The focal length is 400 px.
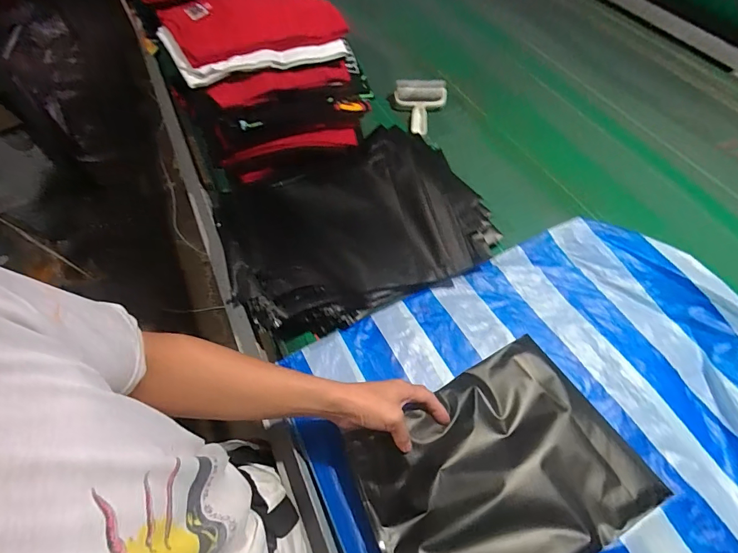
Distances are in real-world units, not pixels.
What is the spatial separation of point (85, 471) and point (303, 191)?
645 millimetres

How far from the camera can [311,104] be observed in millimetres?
738

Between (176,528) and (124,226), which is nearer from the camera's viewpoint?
(176,528)

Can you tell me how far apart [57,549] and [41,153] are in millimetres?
2108

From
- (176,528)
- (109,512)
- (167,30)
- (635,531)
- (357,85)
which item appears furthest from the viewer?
(357,85)

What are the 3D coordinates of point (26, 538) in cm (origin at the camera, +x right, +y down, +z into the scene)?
(-15.8, 12.1, 18.6)

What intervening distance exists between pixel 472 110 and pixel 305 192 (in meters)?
0.42

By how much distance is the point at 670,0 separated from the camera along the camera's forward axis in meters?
1.31

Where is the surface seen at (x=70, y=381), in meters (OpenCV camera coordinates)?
(-0.180, 0.064, 0.244)

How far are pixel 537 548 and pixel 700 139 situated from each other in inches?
33.62

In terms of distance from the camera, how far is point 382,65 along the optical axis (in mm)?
1183

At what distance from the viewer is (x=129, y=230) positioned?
1.90 metres

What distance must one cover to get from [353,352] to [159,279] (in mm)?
1621

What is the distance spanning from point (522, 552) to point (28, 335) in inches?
20.13

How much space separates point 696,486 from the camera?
0.51 meters

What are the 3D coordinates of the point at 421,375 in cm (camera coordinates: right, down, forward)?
(7.9, 15.0, 61.1)

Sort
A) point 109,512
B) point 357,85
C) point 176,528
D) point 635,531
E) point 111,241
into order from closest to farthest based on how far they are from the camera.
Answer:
1. point 109,512
2. point 176,528
3. point 635,531
4. point 357,85
5. point 111,241

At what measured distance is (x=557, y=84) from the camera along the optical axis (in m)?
0.88

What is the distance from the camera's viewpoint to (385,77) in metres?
1.23

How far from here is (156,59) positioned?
0.97 meters

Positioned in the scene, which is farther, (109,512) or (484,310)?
(484,310)

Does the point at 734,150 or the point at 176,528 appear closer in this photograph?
the point at 176,528

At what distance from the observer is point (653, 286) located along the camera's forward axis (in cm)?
63.4
